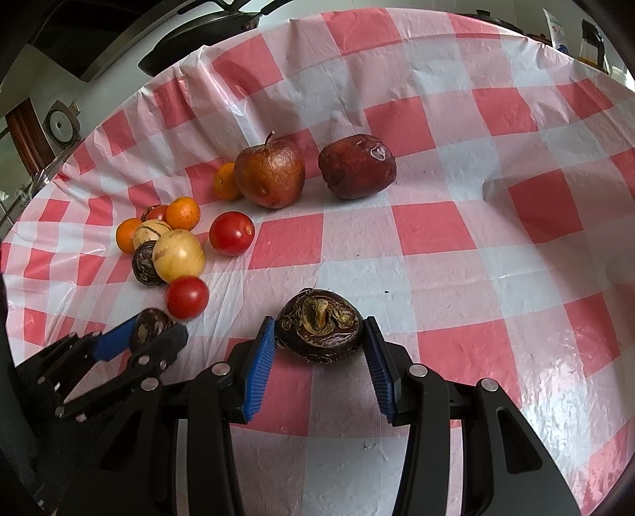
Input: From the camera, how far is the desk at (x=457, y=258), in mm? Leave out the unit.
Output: 147
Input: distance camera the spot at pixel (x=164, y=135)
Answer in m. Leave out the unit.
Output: 0.217
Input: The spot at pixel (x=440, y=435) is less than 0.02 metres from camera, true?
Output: no
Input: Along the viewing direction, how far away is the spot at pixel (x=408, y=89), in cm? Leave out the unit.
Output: 17.1
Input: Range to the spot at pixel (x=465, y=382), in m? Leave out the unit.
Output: 0.097
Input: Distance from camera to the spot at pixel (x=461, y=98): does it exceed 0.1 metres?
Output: yes
